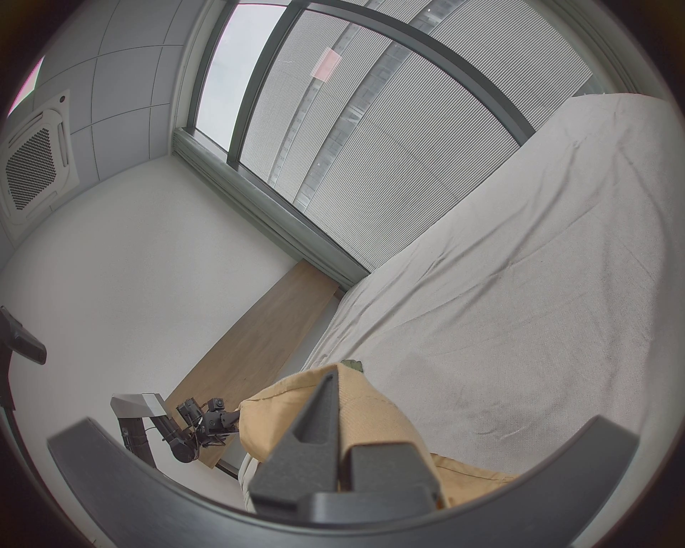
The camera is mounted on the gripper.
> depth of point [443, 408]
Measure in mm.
240 mm
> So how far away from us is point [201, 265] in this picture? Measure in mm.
1111 mm
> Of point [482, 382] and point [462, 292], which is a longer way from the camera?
point [462, 292]
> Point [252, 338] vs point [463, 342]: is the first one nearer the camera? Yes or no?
no
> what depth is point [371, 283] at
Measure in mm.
1162 mm
